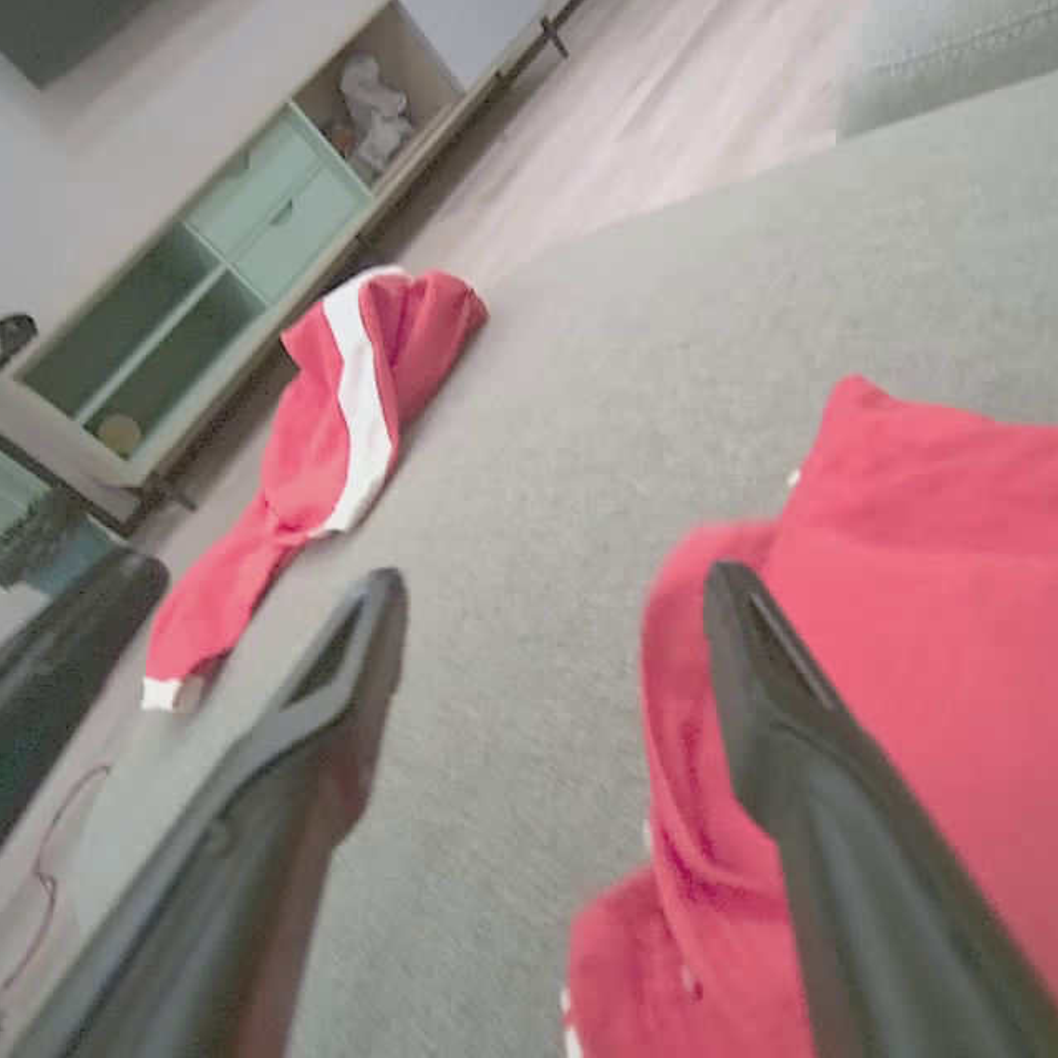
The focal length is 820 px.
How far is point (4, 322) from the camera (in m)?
1.84
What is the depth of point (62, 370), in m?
1.89
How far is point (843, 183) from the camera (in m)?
0.33
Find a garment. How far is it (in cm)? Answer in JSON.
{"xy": [378, 339], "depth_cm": 43.9}
